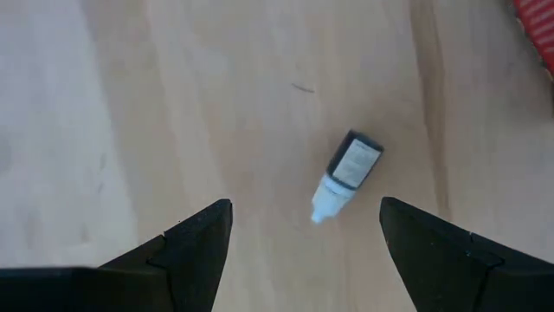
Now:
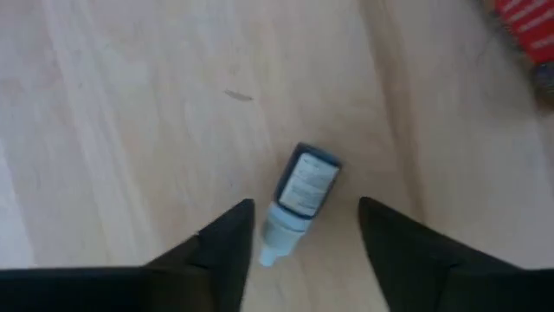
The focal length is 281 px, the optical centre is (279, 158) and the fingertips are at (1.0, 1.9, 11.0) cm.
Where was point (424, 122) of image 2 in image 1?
[455, 119]
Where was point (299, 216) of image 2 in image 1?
[346, 187]
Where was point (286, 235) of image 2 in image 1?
[334, 200]
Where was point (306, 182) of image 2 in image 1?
[354, 161]
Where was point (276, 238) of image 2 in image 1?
[326, 202]
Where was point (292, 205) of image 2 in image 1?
[341, 178]
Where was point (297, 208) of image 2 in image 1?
[345, 181]
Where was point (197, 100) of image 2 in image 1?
[268, 91]
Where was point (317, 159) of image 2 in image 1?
[363, 143]
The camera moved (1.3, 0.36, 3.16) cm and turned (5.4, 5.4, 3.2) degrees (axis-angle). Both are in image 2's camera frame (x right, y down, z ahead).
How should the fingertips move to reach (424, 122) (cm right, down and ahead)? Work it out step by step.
In image 1: (455, 119)
Lens distortion: small
Corrected for the turn = (455, 119) rotated by (-5.4, -5.4, -3.2) degrees = (417, 139)
Parallax in y = 139 - 122 = 17 px
Pixels from centre = 139 - 158 = -19 px
Depth = (focal length * move down - pixels from centre * move ahead) / parallax = (281 * 0.36 - (-19) * 3.16) / 17 = (101.16 - (-60.04)) / 17 = 161.2 / 17 = 9.5 cm
Right of the camera = (x - centre x) * depth / focal length = (424 - 279) * 9.5 / 281 = 4.9 cm
Down from the camera = (y - centre y) * depth / focal length = (122 - 158) * 9.5 / 281 = -1.2 cm
From the fingertips = (right, down, depth) - fingertips = (4.9, -1.2, 9.5) - (1.0, 1.9, 11.0) = (3.9, -3.1, -1.5) cm
Would closing now pinch that exact spot? no
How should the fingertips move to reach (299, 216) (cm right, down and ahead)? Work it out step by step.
In image 1: (346, 187)
Lens distortion: small
Corrected for the turn = (346, 187) rotated by (-5.4, -5.4, -3.2) degrees = (321, 210)
Parallax in x = 321 - 299 = 22 px
Pixels from centre = 321 - 279 = 42 px
Depth = (focal length * move right - pixels from centre * move ahead) / parallax = (281 * 1.3 - 42 * 3.16) / 22 = (365.3 - 132.72) / 22 = 232.58 / 22 = 10.6 cm
Right of the camera = (x - centre x) * depth / focal length = (299 - 279) * 10.6 / 281 = 0.8 cm
Down from the camera = (y - centre y) * depth / focal length = (216 - 158) * 10.6 / 281 = 2.2 cm
From the fingertips = (right, down, depth) - fingertips = (0.8, 2.2, 10.6) - (1.0, 1.9, 11.0) = (-0.2, 0.3, -0.4) cm
Would closing now pinch that exact spot? yes
